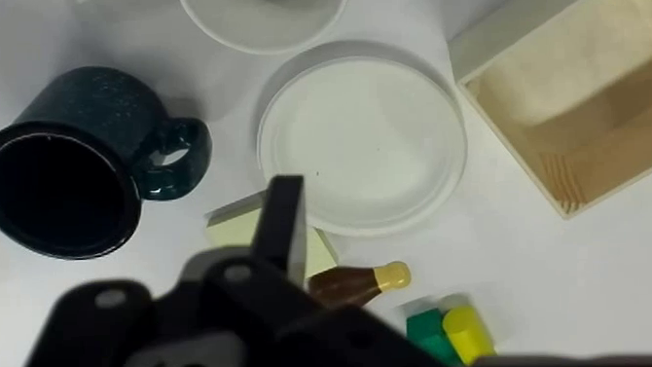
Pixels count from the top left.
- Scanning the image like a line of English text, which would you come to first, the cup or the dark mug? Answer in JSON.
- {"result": "the dark mug"}
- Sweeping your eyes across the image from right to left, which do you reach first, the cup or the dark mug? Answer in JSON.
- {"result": "the cup"}
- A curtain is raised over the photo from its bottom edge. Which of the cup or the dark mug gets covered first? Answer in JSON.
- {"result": "the dark mug"}
